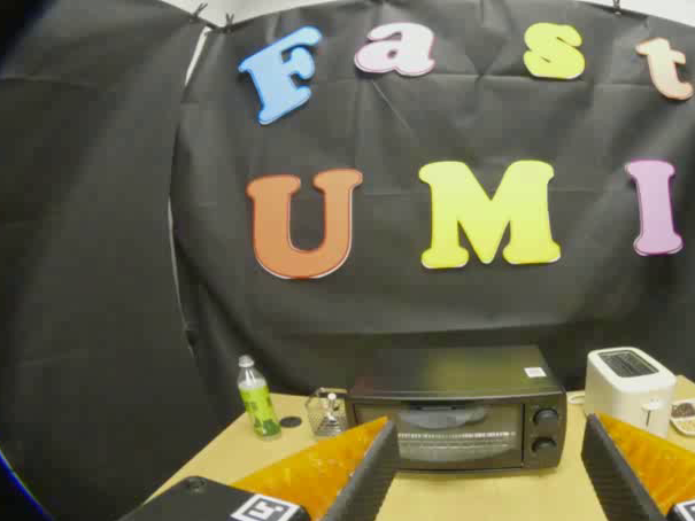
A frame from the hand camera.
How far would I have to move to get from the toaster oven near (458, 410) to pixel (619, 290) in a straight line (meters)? 0.626 meters
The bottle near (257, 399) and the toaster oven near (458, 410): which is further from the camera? the bottle
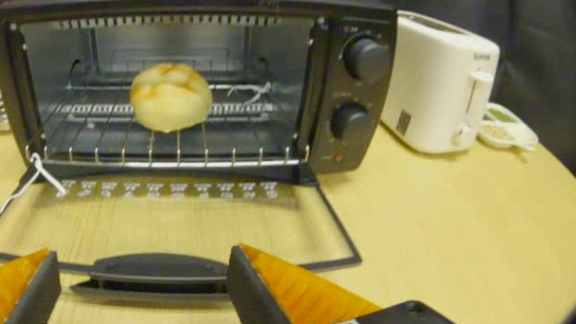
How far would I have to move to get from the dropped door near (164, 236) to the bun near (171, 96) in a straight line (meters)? 0.125 meters
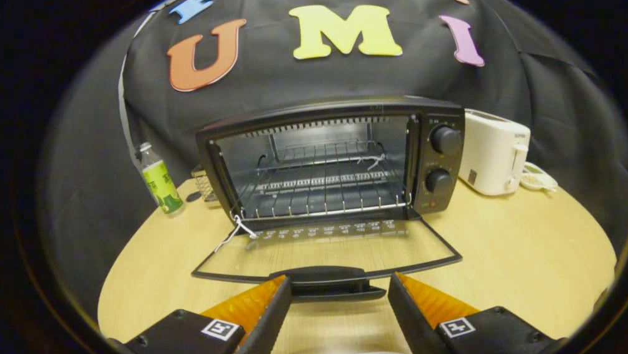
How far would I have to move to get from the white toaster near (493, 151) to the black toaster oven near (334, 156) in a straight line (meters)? 0.315 meters
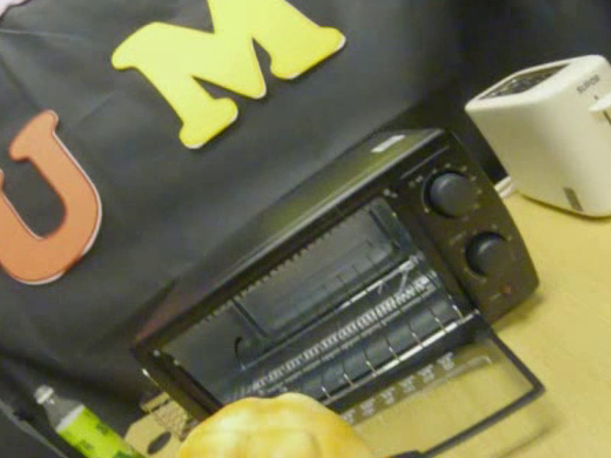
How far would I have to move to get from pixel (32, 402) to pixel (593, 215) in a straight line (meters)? 1.062 meters
